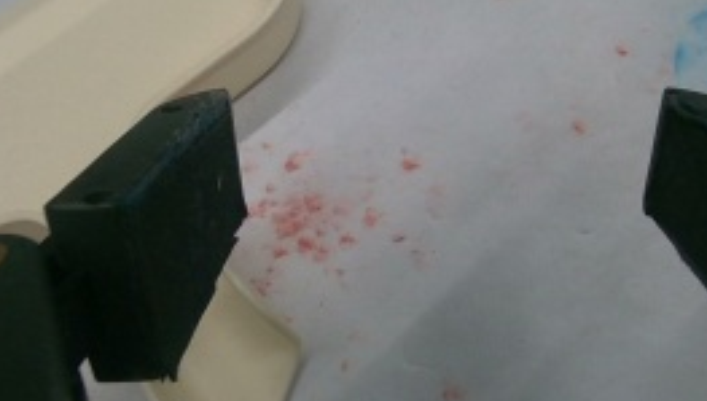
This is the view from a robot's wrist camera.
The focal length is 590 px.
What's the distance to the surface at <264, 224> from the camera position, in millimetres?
156 mm
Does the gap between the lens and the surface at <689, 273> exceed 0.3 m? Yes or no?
no
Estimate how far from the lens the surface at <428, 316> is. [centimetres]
13.6 cm
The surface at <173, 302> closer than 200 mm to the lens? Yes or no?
yes
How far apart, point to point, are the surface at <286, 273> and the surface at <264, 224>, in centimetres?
1.5 cm
